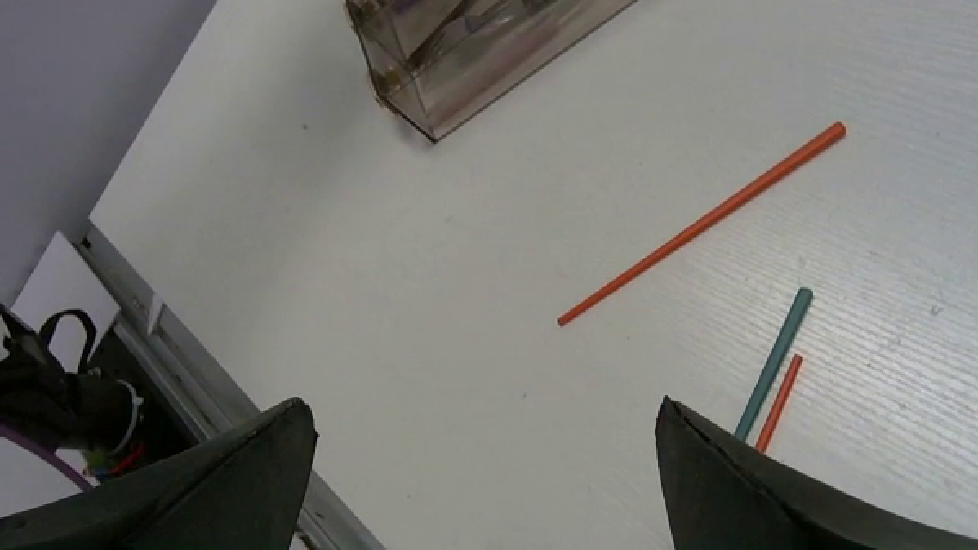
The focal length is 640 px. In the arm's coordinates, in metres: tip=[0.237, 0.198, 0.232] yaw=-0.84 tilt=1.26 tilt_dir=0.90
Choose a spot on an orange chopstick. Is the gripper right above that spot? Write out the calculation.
Orange chopstick: at (831, 133)
Going straight down, the gripper lands at: (692, 495)
Error right in the picture: about 0.093 m
Error up in the picture: about 0.183 m
Picture right, in the arm's axes = (cos(yaw), sin(yaw)) = (cos(-0.84), sin(-0.84)) = (0.667, -0.745)
Picture up, in the arm's axes = (-sin(yaw), cos(yaw)) = (0.745, 0.667)
Move = error right * picture right + error up * picture up = 0.093 * (0.667, -0.745) + 0.183 * (0.745, 0.667) = (0.198, 0.053) m
Goal = tip + move = (0.237, 0.198) + (0.198, 0.053) = (0.435, 0.251) m
Length of the move = sqrt(0.198^2 + 0.053^2) = 0.205 m
Lined up (within 0.02 m)? 0.205 >= 0.02, so no
